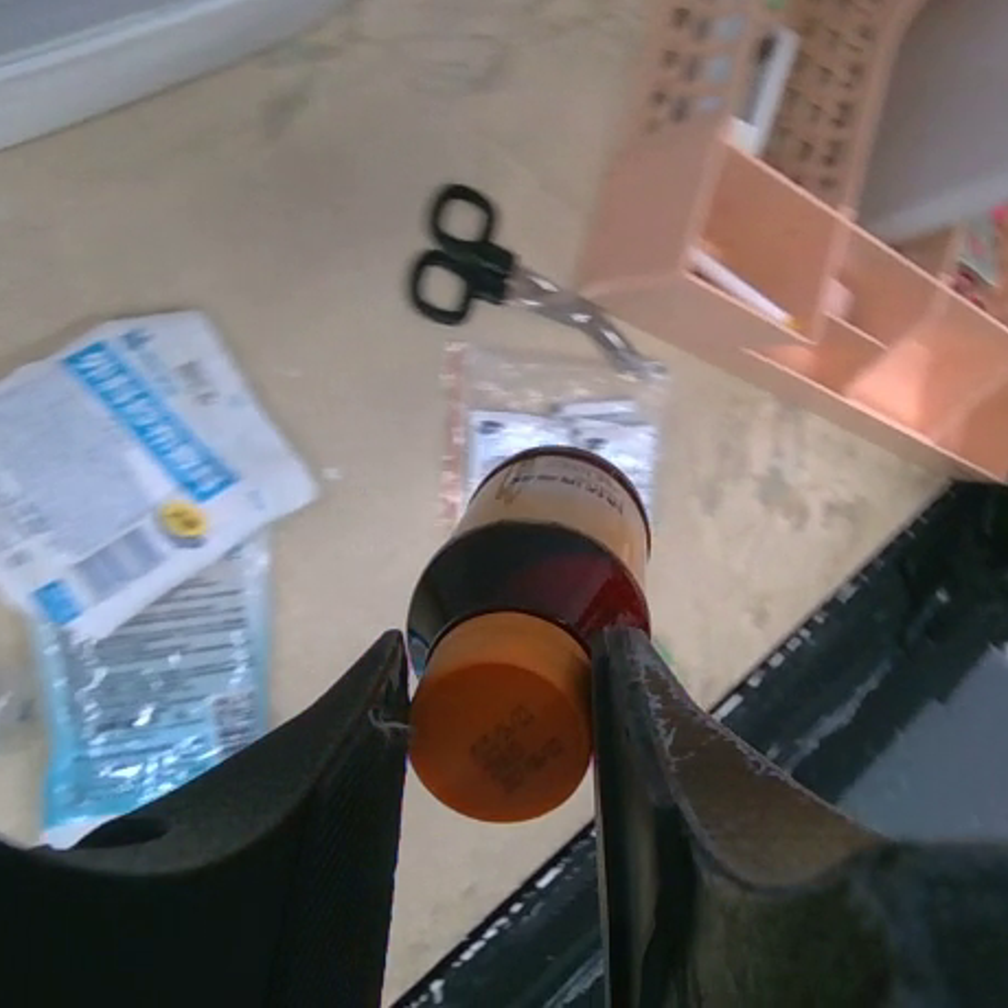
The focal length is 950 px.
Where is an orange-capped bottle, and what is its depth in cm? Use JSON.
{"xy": [533, 575], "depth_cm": 15.9}
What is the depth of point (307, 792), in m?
0.083
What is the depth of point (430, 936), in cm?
45.1
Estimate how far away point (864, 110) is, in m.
0.448
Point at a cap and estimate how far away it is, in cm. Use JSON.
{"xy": [500, 746], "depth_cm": 13.9}
